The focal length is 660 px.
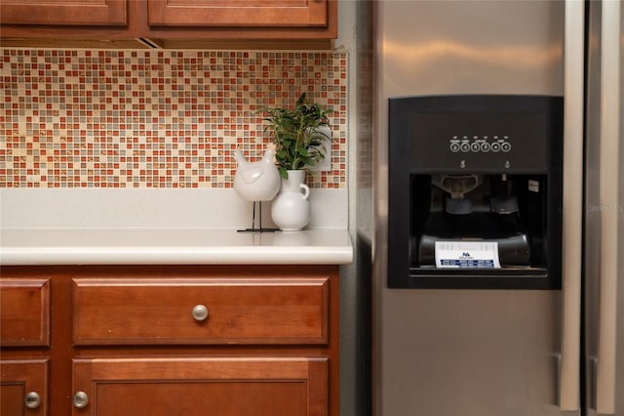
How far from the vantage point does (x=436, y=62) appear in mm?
1324

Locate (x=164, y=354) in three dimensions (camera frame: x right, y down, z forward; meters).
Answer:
(-0.32, 0.32, 1.44)

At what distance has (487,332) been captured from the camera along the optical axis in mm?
1354

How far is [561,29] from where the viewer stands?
131 centimetres

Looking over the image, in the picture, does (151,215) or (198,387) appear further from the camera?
(151,215)

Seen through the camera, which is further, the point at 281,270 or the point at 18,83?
the point at 18,83

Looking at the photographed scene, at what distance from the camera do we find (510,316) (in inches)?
53.2

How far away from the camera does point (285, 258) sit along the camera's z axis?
142 cm

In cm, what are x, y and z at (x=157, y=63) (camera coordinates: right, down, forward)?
(-45, -42, 194)

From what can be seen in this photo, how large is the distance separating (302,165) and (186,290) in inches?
23.1

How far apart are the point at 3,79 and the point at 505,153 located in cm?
144

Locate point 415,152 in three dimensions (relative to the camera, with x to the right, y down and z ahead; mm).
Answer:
(211, -112, 1350)

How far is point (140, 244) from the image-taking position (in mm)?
1487

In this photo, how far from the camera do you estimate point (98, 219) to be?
1.96 meters

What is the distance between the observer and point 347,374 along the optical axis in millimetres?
1991

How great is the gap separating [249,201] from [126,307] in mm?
622

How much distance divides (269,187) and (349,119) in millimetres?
353

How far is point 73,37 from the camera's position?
1.63m

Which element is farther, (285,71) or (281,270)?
(285,71)

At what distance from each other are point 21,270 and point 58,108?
2.19ft

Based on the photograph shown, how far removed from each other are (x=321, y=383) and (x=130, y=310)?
1.45ft
